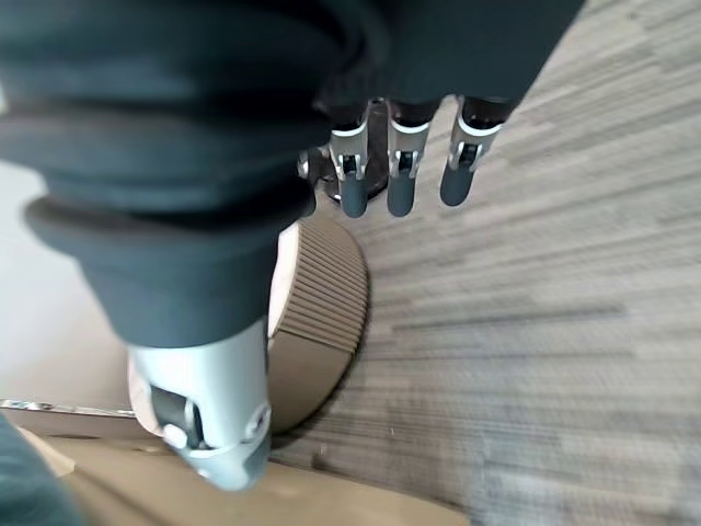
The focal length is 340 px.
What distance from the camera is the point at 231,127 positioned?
0.139 feet

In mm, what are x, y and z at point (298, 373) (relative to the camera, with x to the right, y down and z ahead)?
(-66, 177, 649)

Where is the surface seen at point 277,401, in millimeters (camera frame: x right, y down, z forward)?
(-108, 237, 667)

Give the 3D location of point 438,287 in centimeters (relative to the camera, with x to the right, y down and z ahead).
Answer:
(21.0, 1.7, 68.8)

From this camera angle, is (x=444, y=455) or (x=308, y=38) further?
(x=444, y=455)

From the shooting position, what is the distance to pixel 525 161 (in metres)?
0.670

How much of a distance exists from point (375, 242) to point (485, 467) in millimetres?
498

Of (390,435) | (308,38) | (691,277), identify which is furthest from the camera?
(390,435)

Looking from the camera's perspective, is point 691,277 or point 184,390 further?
point 691,277

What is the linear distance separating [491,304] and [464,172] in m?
0.514

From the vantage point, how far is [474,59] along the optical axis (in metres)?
0.060

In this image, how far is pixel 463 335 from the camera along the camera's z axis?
2.055 ft

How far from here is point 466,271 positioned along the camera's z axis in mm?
665

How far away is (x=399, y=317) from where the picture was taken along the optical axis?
2.353 ft

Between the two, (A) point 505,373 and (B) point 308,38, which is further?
(A) point 505,373

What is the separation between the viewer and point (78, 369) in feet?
2.716

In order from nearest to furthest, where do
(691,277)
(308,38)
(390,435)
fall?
(308,38)
(691,277)
(390,435)

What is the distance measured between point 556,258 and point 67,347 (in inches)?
41.46

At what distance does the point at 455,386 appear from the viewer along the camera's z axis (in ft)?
1.992

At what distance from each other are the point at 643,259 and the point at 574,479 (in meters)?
0.332

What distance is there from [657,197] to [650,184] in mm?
26

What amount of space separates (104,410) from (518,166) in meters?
1.093

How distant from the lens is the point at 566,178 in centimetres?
61.2
